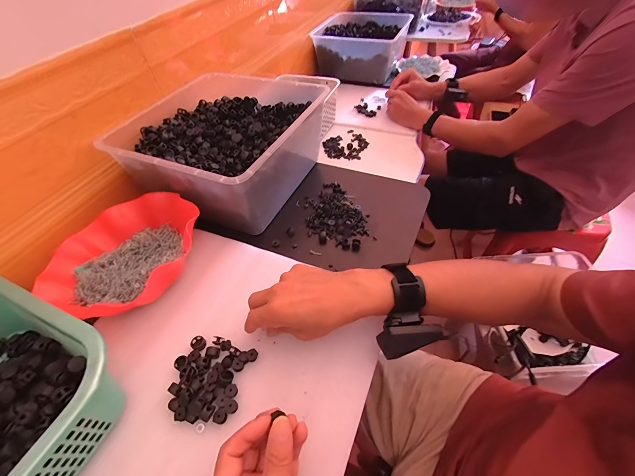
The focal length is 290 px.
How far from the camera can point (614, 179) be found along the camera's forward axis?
0.745 m

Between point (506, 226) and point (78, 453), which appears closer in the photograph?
point (78, 453)

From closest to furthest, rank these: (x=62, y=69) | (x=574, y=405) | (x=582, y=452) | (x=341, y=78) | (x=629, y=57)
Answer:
(x=582, y=452)
(x=574, y=405)
(x=62, y=69)
(x=629, y=57)
(x=341, y=78)

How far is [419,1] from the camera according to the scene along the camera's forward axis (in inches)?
52.28

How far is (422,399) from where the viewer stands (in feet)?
1.467

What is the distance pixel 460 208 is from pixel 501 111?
805mm

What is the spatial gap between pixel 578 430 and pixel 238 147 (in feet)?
1.935

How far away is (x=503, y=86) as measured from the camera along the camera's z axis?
1.001 metres

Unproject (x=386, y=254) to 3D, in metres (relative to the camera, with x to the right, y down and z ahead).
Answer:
(0.107, 0.026, 0.461)

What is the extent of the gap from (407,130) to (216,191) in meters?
0.668

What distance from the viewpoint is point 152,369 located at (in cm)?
36.9

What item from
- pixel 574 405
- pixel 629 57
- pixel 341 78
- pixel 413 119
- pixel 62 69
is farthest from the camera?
pixel 341 78

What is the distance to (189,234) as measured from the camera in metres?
0.412

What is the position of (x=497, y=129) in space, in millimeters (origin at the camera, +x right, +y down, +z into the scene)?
(427, -258, 696)

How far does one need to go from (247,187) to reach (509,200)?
2.575ft

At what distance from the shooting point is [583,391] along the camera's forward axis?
11.49 inches

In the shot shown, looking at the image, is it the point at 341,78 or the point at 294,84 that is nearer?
the point at 294,84

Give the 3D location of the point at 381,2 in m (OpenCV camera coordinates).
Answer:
(0.282, -1.045, 1.302)

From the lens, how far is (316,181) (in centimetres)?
59.1

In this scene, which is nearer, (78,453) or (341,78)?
(78,453)

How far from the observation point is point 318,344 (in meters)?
0.363

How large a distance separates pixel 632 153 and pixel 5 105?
46.16 inches

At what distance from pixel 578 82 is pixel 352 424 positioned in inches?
29.45
